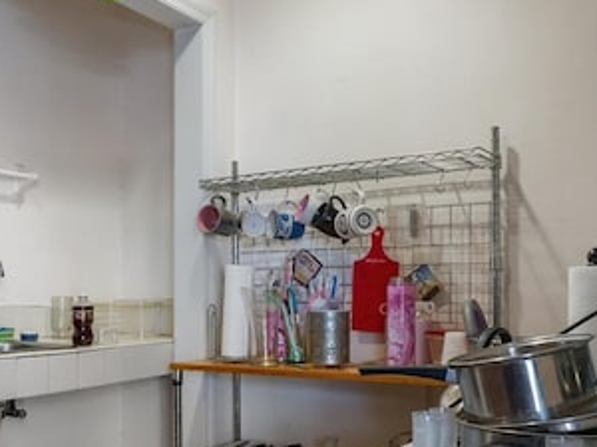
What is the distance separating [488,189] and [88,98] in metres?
1.55

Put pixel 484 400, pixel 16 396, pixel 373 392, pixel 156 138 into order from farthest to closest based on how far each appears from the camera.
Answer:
pixel 156 138 → pixel 373 392 → pixel 16 396 → pixel 484 400

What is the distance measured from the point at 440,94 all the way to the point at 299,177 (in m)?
0.50

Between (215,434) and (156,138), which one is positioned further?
(156,138)

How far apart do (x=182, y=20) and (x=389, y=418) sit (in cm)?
145

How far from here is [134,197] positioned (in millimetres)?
2691

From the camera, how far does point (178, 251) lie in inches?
90.8

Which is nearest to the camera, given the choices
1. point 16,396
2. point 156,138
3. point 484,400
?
point 484,400

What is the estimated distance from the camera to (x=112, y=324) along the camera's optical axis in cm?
248

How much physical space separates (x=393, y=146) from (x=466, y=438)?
4.19 ft

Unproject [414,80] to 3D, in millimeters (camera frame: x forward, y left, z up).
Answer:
(2138, -348, 431)

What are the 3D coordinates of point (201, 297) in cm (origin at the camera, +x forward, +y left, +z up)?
(225, 33, -25)

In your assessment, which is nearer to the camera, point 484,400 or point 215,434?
point 484,400

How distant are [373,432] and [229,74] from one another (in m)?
1.31

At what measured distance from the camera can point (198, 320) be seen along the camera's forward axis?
2249mm

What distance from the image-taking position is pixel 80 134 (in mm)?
2572

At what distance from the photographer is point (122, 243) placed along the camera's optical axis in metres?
2.70

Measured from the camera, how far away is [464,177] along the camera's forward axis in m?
2.04

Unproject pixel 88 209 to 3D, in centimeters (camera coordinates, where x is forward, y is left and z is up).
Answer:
(257, 82, 5)

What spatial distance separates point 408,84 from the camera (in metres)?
2.15

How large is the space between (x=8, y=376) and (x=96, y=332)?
0.61 meters

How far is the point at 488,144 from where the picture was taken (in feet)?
6.58

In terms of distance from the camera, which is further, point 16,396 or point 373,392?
point 373,392
